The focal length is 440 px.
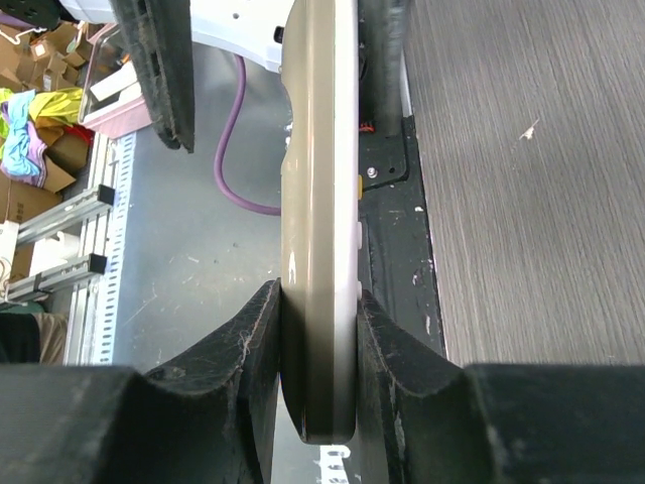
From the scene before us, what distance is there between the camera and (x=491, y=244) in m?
0.371

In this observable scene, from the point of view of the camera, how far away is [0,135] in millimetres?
2623

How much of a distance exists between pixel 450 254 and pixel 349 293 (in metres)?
0.293

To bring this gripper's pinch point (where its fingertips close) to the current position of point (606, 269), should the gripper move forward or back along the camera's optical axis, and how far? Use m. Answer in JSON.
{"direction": "forward", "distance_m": 0.171}

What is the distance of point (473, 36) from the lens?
1.417 feet

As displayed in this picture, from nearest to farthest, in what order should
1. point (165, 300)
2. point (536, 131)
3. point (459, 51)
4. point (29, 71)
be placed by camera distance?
1. point (536, 131)
2. point (459, 51)
3. point (165, 300)
4. point (29, 71)

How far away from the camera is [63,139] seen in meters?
2.675

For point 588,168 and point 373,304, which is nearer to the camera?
point 373,304

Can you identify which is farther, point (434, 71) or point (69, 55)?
point (69, 55)

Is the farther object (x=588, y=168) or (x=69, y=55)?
(x=69, y=55)

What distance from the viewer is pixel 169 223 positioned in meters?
0.616

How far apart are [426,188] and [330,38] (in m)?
0.318

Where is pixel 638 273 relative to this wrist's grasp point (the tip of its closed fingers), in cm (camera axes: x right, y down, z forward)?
(22.9, 0.5, 15.9)

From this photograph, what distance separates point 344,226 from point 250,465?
60mm

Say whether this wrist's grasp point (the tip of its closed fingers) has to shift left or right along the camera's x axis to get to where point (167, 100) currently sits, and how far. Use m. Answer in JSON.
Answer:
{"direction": "left", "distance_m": 0.040}

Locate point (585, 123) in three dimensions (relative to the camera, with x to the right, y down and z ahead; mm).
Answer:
(216, -98, 354)

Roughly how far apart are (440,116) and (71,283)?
634 mm

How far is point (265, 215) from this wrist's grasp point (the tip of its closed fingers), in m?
0.377

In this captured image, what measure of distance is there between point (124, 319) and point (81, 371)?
647 mm

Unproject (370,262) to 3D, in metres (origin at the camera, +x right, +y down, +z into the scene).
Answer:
(0.047, 0.020, 0.427)

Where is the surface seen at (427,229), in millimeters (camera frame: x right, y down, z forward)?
(99, -12, 408)

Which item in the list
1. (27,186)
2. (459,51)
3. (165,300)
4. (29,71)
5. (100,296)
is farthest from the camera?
(29,71)

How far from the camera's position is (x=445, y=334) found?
14.66 inches

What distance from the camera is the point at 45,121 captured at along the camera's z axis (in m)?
2.569

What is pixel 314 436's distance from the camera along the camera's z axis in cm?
11.5

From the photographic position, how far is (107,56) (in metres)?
0.781

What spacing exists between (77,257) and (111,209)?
92 millimetres
